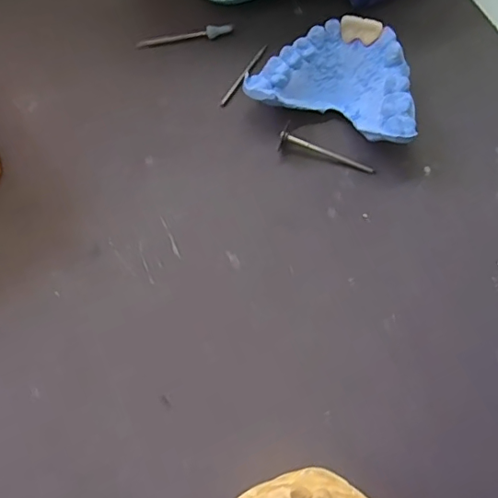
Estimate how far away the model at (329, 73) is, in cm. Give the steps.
Edges: (248, 76), (416, 135)
Actual span ≈ 8.1 cm
Apparent span = √((416 - 248)² + (135 - 76)²) = 178 px
Focal length ≈ 520 px
Distance = focal length · actual span / apparent span = 520 · 8.1 / 178 = 23.7 cm
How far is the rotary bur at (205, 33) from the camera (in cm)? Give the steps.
Edges: (139, 41), (233, 30)
Actual span ≈ 4.8 cm
Apparent span = √((233 - 139)² + (41 - 30)²) = 95 px
Distance = focal length · actual span / apparent span = 520 · 4.8 / 95 = 26.3 cm
